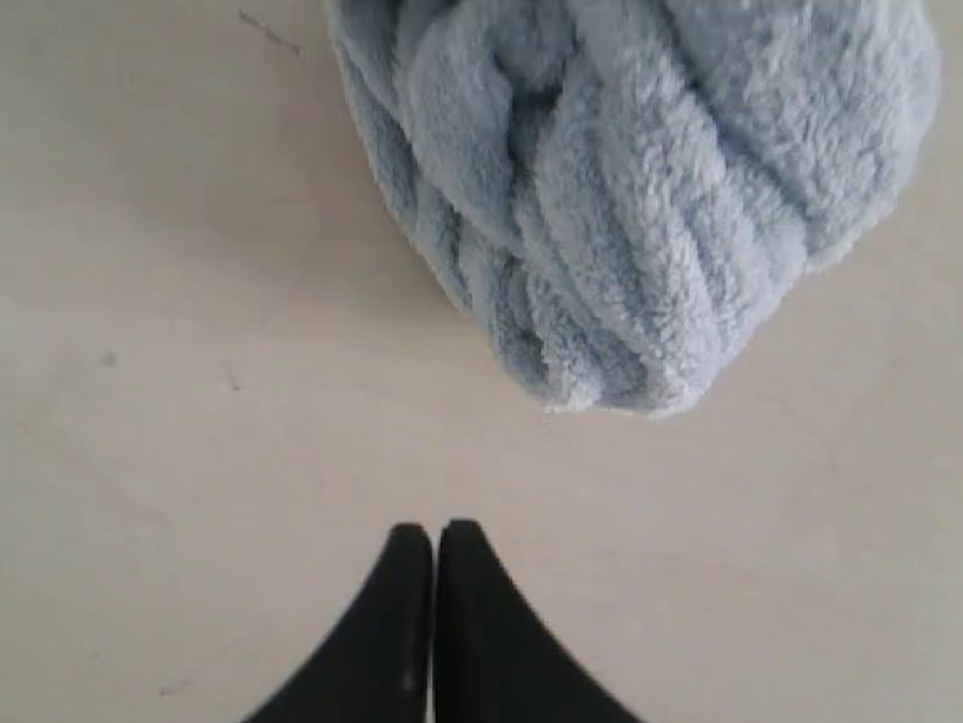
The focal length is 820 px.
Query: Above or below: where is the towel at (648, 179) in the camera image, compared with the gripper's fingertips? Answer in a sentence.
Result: The towel at (648, 179) appears above the gripper's fingertips in the camera image.
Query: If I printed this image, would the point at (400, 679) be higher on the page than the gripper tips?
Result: No.
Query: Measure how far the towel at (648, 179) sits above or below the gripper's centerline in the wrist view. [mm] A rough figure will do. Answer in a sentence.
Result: That's 51 mm up, gripper frame.
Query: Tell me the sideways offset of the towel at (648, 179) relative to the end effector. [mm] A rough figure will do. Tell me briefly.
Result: 37 mm to the right or so.
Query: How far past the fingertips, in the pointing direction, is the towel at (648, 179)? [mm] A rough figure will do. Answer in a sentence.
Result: The towel at (648, 179) is 46 mm ahead.
